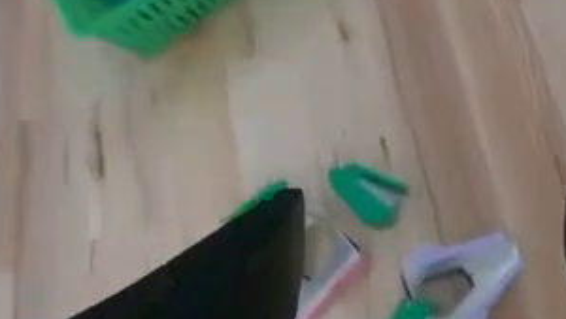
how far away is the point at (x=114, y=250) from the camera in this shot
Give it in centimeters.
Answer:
35.1cm
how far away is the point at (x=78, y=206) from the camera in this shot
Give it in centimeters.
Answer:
36.6cm
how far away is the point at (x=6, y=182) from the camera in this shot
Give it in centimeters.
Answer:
38.5cm
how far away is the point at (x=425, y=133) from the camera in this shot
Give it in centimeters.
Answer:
31.9cm
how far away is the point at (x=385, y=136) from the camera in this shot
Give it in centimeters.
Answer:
32.5cm
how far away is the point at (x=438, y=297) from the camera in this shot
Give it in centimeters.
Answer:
28.7cm
